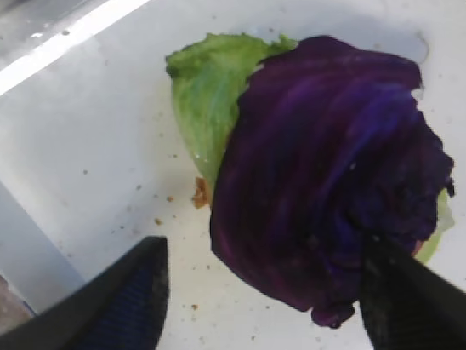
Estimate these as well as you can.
Query: how wide would u say the purple cabbage @ x=329, y=175 is
(A) 0.08 meters (B) 0.11 meters (C) 0.16 meters (D) 0.22 meters
Result: (A) 0.08 meters
